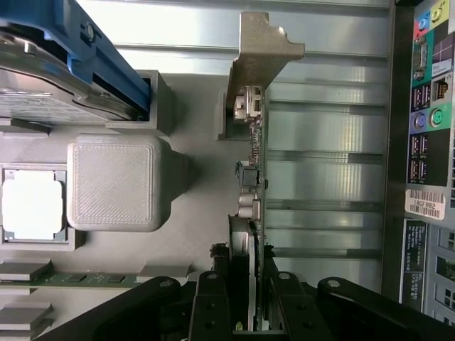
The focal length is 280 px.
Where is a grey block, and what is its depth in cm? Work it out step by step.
Pixel: (117, 180)
Edges: (127, 135), (127, 231)
Span in the image = 231 − 135 = 96 px
Actual span ≈ 2.8 cm
Depth = focal length × actual span ÷ span in the image = 280 × 2.8 ÷ 96 = 8.2 cm
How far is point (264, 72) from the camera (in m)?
0.114
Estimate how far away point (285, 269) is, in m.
0.229
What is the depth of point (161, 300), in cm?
9.3
